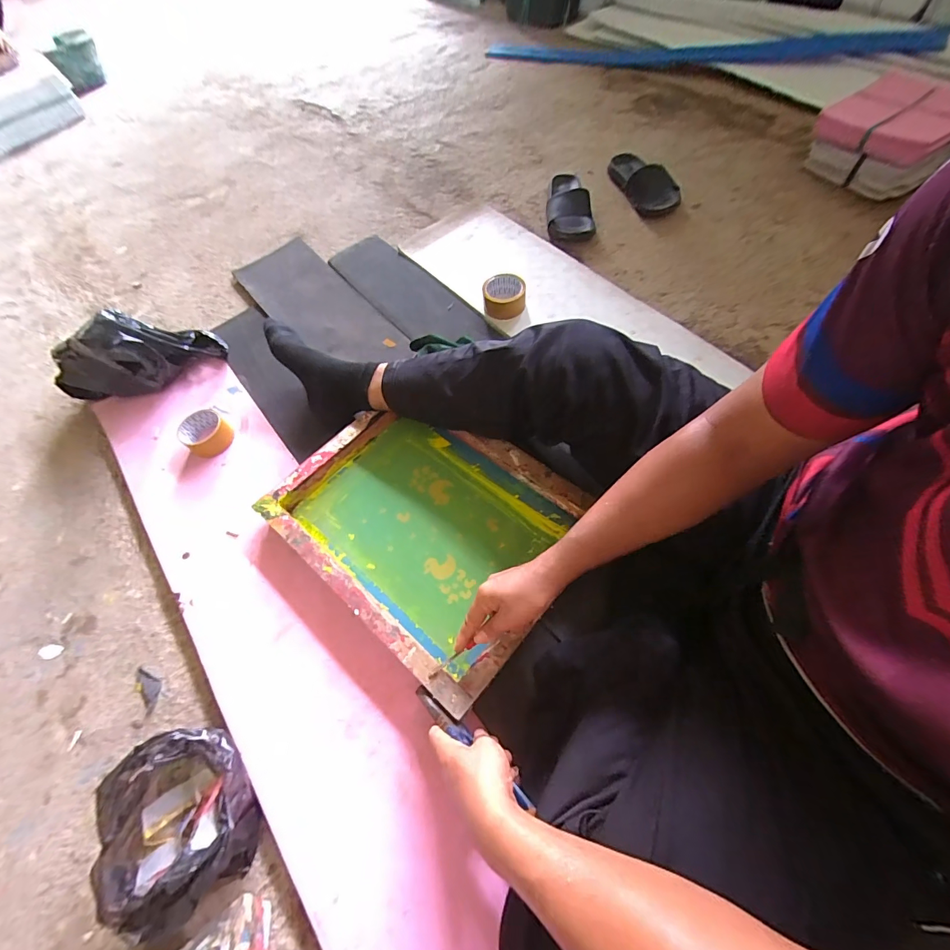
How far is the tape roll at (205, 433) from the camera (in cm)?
79.9
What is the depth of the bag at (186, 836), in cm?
47.6
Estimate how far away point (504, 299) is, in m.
0.87
